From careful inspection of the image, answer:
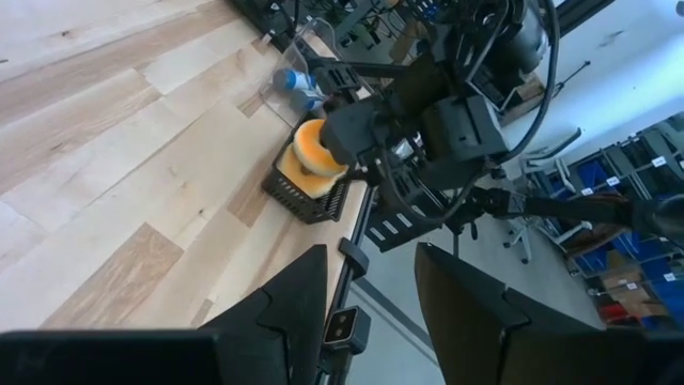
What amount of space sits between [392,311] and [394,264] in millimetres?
311

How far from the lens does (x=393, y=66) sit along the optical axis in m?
0.643

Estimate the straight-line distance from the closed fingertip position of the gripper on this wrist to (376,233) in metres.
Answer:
0.756

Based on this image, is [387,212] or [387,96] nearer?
[387,96]

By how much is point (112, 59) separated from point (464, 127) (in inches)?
15.30

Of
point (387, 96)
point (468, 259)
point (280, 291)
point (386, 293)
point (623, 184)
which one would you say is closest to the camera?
point (280, 291)

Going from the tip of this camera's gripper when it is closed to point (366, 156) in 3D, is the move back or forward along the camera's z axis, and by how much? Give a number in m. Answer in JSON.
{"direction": "forward", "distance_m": 0.247}

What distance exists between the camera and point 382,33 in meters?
3.323

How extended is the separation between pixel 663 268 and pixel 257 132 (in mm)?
5994

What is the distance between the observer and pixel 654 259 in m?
4.534

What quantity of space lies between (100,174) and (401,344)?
178.2cm

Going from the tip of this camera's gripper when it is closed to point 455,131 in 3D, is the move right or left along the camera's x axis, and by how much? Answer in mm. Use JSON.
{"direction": "right", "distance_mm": 83}

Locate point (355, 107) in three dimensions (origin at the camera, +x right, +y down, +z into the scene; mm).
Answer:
(11, -90, 353)

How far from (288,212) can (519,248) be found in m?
4.163

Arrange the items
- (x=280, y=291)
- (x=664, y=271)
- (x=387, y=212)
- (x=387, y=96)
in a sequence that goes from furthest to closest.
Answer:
(x=664, y=271), (x=387, y=212), (x=387, y=96), (x=280, y=291)

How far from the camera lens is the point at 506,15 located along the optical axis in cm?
27.4

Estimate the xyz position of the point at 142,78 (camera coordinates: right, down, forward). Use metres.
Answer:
(-0.238, -0.139, 0.405)

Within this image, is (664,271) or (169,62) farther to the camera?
(664,271)

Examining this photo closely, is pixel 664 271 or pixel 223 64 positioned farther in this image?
pixel 664 271

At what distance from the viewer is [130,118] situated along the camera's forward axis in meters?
0.370

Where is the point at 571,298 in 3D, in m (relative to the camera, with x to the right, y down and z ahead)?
(3.020, 1.366, 4.561)

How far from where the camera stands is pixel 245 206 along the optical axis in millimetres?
424

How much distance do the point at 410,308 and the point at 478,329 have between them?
6.874 feet

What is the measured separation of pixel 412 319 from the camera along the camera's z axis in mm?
2000

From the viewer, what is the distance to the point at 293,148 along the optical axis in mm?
417

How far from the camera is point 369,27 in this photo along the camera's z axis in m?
3.187

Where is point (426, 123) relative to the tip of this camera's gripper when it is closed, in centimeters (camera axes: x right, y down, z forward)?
(6.3, -8.4, 19.8)
